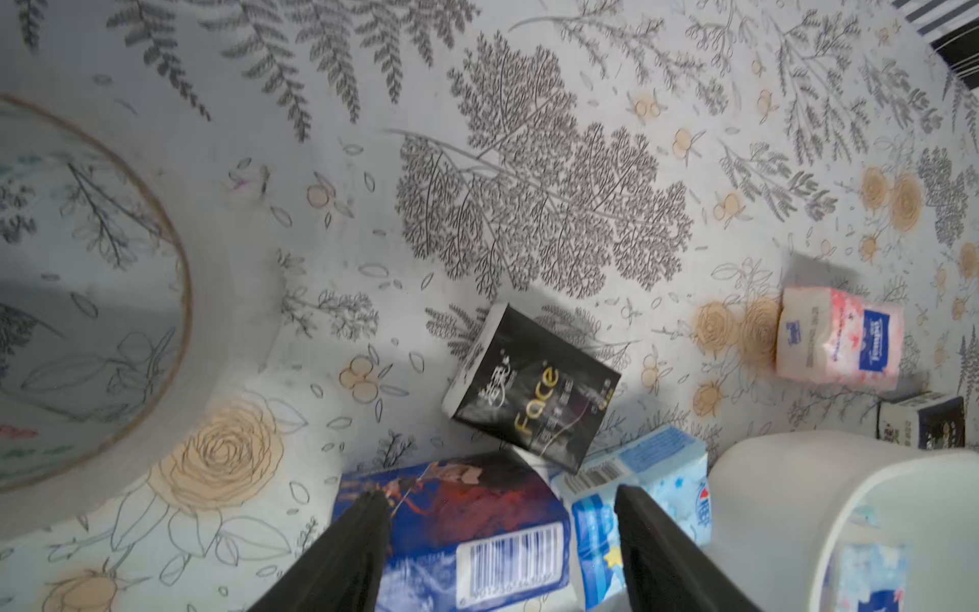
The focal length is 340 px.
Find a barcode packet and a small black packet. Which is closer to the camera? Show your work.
Barcode packet: at (661, 464), depth: about 15.7 cm
Small black packet: at (532, 391), depth: about 13.4 cm
Comparison: 13.4 < 15.7
Closer to the camera: small black packet
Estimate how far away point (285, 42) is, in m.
0.122
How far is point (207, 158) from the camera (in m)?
0.116
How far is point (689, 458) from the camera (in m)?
0.157
